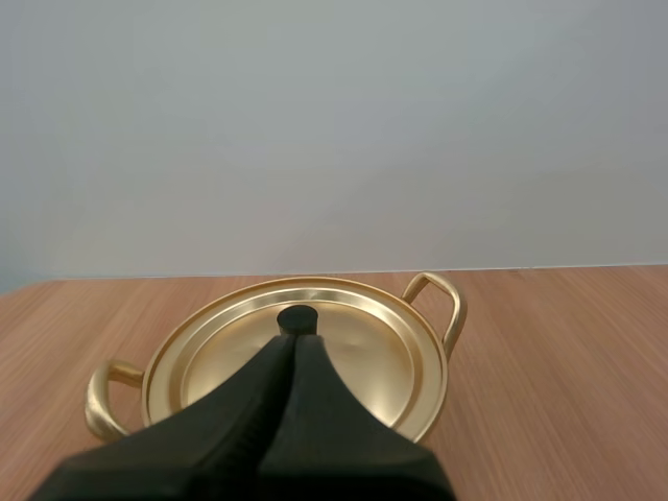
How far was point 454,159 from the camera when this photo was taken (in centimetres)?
39.2

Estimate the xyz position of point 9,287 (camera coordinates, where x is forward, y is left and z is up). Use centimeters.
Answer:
(45.2, 37.3, -4.3)

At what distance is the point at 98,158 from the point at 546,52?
42.0 cm

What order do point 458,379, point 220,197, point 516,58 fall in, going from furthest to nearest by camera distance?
1. point 220,197
2. point 516,58
3. point 458,379

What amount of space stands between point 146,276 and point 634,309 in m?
0.498

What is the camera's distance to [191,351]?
24.1cm

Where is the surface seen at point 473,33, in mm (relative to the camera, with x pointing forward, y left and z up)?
(340, -111, 183)

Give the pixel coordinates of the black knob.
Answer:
(300,318)

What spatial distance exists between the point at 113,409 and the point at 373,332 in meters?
0.197

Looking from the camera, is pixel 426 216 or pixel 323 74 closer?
pixel 323 74

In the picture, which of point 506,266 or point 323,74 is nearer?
point 323,74

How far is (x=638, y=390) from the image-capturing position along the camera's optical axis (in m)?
0.293

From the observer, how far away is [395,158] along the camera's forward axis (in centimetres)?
39.0

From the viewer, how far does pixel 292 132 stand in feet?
1.234

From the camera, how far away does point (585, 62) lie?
35.3 centimetres

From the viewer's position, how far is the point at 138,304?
406mm

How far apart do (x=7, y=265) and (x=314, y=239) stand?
339 mm

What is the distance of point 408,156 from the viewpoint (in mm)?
389
